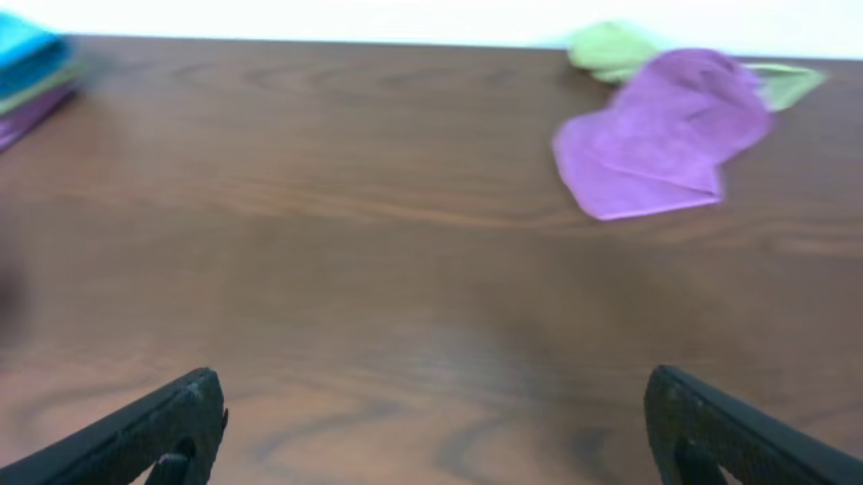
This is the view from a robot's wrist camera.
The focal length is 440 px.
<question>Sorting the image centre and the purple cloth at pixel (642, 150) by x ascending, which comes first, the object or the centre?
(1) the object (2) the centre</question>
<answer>2</answer>
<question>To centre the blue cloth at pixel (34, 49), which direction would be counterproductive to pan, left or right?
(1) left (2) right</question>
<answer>2</answer>
